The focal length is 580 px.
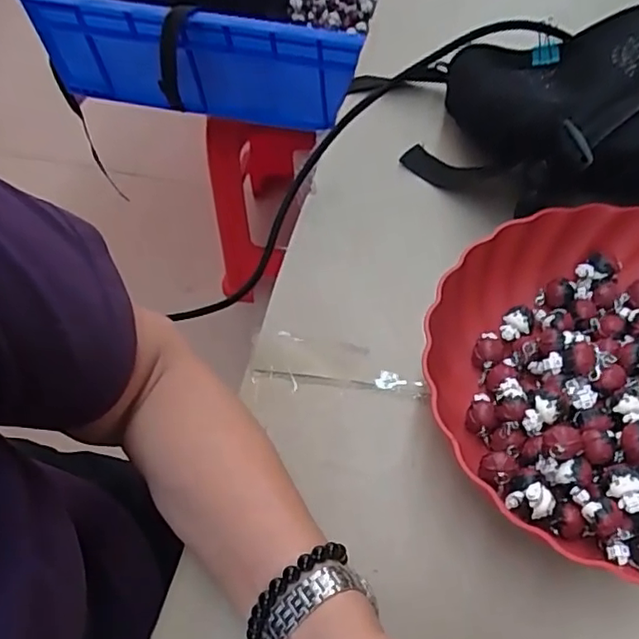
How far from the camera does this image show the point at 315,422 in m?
0.367

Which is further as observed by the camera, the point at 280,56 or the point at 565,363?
the point at 280,56

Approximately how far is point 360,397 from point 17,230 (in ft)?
0.662

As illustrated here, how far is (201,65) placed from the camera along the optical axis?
0.898 m

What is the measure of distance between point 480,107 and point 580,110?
0.103 m

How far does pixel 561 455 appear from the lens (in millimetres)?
296

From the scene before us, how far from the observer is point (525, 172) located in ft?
1.346

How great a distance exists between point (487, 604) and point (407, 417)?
122mm

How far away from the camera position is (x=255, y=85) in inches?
35.20

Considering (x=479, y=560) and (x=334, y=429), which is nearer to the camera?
(x=479, y=560)

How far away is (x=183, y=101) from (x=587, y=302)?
2.318 feet

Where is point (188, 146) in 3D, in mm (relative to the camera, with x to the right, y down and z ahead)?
(-266, -343, 1367)

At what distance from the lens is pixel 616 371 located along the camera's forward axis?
0.327m

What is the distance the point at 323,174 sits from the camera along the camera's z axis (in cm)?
48.5

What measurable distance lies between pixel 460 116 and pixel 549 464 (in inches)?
12.17

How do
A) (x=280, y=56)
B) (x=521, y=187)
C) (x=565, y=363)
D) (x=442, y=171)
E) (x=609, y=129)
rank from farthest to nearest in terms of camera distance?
(x=280, y=56), (x=442, y=171), (x=521, y=187), (x=609, y=129), (x=565, y=363)

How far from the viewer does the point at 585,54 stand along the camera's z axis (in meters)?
0.435

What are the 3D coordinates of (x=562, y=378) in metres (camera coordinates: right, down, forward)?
(0.145, 0.036, 0.334)

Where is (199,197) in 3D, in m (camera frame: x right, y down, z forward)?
(-0.271, -0.265, 1.500)

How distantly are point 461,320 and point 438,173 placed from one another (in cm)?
16.5

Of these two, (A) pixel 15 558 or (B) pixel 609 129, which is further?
(B) pixel 609 129

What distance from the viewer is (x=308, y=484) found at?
34.2 centimetres

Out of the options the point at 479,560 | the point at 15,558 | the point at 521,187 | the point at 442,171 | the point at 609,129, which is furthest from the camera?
the point at 442,171
